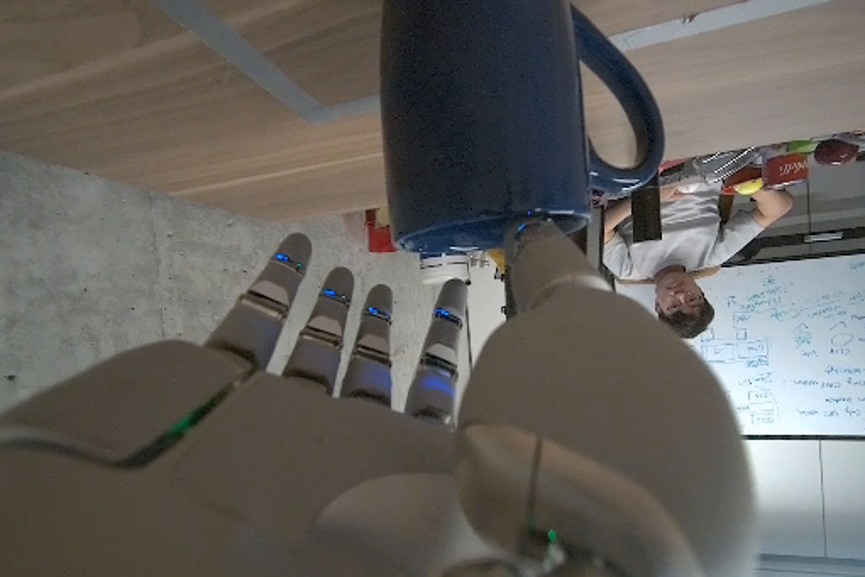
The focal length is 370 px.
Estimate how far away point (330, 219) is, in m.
0.74
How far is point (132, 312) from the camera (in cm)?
36.0
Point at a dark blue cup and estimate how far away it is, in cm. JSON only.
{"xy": [493, 161], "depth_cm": 12.0}
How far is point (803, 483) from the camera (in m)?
1.92
